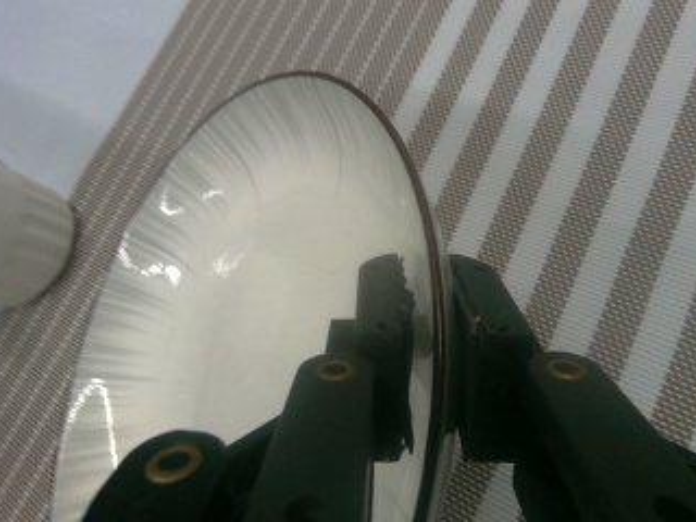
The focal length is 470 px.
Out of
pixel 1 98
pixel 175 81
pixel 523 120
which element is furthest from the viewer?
pixel 1 98

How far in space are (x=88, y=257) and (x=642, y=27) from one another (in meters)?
0.262

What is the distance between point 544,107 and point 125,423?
7.93 inches

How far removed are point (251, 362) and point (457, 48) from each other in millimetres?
156

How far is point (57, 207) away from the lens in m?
0.234

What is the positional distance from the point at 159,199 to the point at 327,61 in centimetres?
9.8

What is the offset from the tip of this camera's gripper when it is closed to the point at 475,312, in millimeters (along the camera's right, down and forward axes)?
(6, 2, -32)

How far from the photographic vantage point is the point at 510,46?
0.190 m

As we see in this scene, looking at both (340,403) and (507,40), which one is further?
(507,40)

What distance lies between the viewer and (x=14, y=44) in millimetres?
319

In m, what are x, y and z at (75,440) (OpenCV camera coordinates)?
(-0.100, 0.066, 0.179)

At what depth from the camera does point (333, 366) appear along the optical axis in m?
0.073

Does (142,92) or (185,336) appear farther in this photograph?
(142,92)

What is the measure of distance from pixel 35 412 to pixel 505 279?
211 mm

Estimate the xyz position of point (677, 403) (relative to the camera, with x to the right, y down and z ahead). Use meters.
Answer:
(0.098, 0.043, 0.134)

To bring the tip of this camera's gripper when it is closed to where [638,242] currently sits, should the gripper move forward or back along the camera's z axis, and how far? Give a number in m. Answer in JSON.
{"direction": "forward", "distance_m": 0.039}

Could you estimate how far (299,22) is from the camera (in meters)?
0.236

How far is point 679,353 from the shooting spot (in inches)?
5.42

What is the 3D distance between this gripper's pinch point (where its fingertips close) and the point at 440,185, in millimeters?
82

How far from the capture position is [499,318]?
0.252 ft

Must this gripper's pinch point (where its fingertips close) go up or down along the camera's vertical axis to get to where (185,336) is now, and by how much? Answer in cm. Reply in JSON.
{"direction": "down", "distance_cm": 2.4}

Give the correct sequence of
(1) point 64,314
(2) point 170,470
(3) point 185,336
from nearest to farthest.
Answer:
(2) point 170,470, (3) point 185,336, (1) point 64,314

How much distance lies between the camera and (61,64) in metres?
0.294

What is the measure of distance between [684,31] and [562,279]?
106 mm

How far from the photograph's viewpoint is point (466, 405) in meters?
0.077

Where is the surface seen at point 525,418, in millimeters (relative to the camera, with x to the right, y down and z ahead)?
(26, 23, 68)

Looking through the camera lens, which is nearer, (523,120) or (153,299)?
(523,120)
